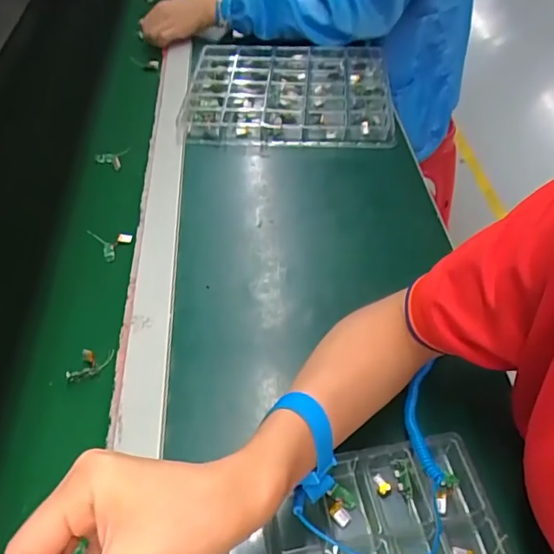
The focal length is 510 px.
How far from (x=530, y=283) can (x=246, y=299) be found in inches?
11.36

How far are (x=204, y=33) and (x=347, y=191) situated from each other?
0.529 metres

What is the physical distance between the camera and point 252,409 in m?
0.443

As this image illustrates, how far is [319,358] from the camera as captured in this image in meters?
0.365

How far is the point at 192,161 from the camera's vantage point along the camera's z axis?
0.689 metres

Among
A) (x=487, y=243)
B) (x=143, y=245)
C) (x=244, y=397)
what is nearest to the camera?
(x=487, y=243)

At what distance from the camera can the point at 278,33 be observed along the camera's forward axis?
89.0cm

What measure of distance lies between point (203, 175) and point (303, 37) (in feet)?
1.190

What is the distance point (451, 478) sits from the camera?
39.0 cm

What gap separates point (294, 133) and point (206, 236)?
0.204 metres

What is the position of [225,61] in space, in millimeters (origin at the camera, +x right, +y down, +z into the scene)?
(-83, -346, 825)

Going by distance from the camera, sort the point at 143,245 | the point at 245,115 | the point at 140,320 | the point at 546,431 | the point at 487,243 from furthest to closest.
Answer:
the point at 245,115 → the point at 143,245 → the point at 140,320 → the point at 487,243 → the point at 546,431

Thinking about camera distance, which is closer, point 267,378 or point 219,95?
point 267,378

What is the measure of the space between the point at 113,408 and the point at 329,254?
0.268 metres

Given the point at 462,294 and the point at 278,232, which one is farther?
the point at 278,232

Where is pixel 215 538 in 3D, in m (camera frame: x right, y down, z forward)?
(-0.027, 0.117, 0.229)

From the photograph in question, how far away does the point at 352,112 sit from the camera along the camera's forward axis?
0.700 metres

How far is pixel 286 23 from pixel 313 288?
0.576 metres

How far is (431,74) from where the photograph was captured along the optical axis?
3.221 ft

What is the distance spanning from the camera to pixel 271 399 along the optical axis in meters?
0.442

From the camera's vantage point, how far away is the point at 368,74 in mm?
777

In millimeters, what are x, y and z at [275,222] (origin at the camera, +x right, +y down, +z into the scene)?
(-1, -62, 592)
